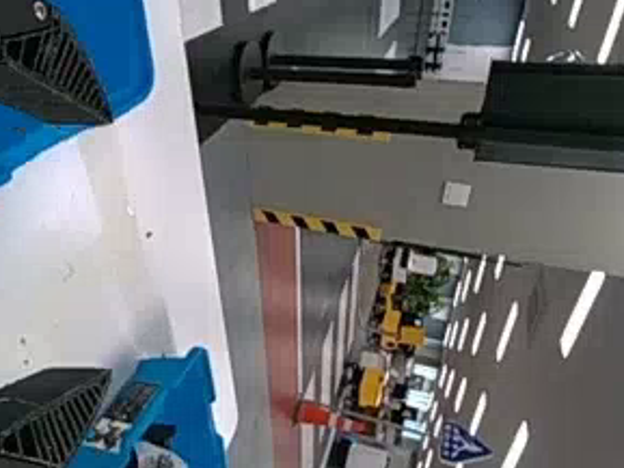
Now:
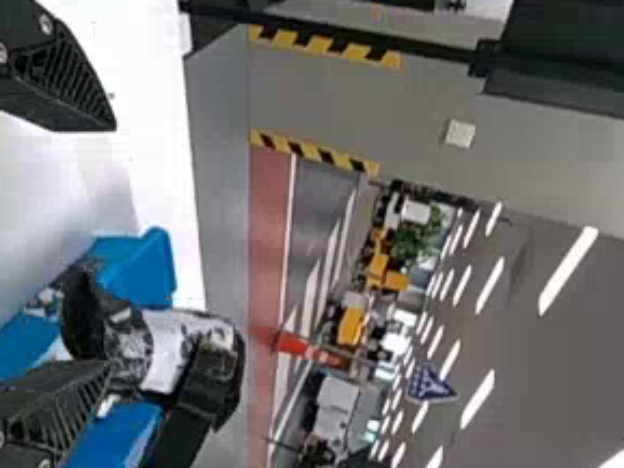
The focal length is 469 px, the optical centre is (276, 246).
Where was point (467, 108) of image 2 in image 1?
[461, 171]
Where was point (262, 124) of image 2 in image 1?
[263, 202]
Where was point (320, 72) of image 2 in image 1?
[316, 150]
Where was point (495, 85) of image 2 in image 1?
[485, 153]
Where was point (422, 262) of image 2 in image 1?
[434, 312]
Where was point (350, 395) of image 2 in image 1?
[380, 462]
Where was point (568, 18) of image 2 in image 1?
[542, 89]
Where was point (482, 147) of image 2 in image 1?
[480, 205]
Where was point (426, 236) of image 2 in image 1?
[435, 286]
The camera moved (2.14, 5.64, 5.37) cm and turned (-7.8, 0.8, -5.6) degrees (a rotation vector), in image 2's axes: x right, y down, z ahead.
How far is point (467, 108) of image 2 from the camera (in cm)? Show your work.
In image 1: (461, 171)
Lens distortion: small
Without the rotation = (461, 171) rotated by (7.8, -0.8, 5.6) degrees = (468, 123)
Parallax in y = 123 - 108 = 15 px
Pixels from centre = 123 - 246 = -123 px
Depth = (focal length · move down - pixels from centre · move ahead) / parallax = (469 · 5.64 - (-123) · 5.37) / 15 = (2645.16 - (-660.51)) / 15 = 3305.67 / 15 = 220.4 cm
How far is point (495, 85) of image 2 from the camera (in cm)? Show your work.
In image 1: (485, 153)
Lens distortion: small
Without the rotation = (485, 153) rotated by (7.8, -0.8, 5.6) degrees = (496, 107)
Parallax in y = 107 - 85 = 22 px
Pixels from centre = 107 - 246 = -139 px
Depth = (focal length · move down - pixels from centre · move ahead) / parallax = (469 · 5.64 - (-139) · 5.37) / 22 = (2645.16 - (-746.43)) / 22 = 3391.59 / 22 = 154.2 cm
